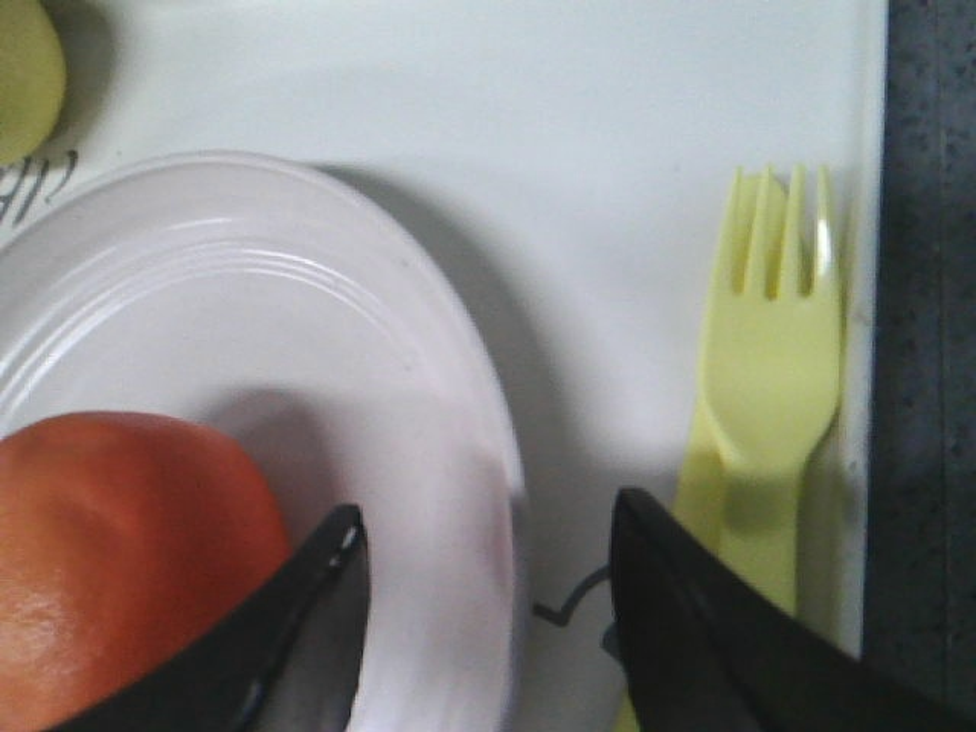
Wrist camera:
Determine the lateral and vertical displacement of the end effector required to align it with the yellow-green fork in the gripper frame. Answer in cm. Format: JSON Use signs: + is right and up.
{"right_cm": 4.9, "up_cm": 1.9}
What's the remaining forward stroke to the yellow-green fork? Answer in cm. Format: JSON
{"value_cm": 2.2}
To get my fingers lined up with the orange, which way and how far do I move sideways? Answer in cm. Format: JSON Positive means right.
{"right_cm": -6.3}
